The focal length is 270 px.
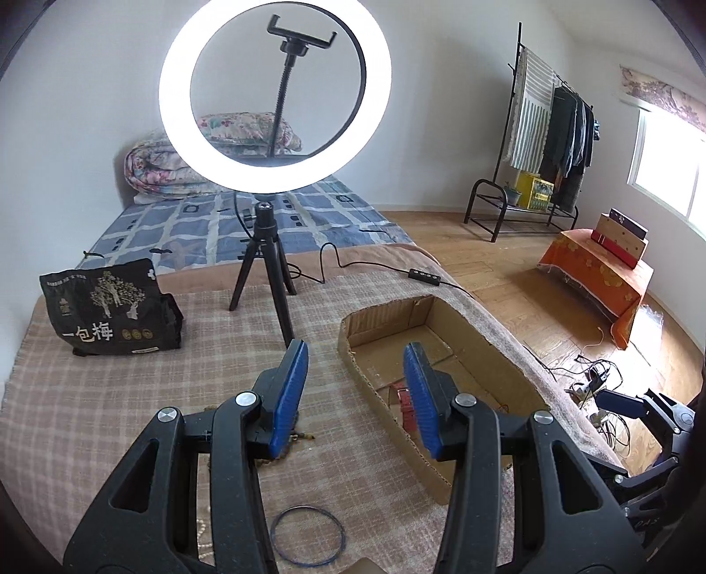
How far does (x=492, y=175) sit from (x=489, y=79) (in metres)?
0.858

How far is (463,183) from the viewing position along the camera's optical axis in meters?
2.006

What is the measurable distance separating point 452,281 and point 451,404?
21.80 inches

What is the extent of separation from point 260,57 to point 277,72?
0.141 metres

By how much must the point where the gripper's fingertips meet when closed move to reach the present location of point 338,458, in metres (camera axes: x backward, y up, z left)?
(-0.116, -0.158, 0.016)

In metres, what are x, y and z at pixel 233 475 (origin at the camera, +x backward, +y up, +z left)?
(-0.047, -0.046, 0.028)

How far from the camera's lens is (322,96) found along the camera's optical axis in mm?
1314

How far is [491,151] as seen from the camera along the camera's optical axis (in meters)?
1.910

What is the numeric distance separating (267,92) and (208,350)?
1419mm

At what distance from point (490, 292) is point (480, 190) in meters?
1.109

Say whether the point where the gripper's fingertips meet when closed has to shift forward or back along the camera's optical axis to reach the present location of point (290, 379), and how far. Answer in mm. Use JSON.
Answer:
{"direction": "back", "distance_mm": 39}

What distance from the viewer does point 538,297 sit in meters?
1.190

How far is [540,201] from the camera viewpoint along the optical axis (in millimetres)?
1805

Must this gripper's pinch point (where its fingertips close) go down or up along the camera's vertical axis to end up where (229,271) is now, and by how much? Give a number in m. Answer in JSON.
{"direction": "up", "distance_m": 0.050}

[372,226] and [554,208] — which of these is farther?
[554,208]

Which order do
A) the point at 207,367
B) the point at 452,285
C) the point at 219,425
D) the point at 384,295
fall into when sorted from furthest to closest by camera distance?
the point at 452,285
the point at 384,295
the point at 207,367
the point at 219,425

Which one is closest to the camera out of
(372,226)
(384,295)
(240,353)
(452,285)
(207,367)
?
(207,367)

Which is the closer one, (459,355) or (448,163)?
(459,355)

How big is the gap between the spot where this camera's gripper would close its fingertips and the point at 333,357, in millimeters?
254

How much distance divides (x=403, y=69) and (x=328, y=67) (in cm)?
49.0

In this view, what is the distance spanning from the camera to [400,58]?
128.5 centimetres

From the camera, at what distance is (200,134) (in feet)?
0.692

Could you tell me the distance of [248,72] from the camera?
1067mm

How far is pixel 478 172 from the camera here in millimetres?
1983

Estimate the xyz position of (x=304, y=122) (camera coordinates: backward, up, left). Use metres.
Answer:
(-1.372, 0.905, 0.284)

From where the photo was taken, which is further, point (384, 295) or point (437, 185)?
point (437, 185)

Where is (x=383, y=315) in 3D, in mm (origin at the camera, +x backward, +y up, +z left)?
(-387, -53, -43)
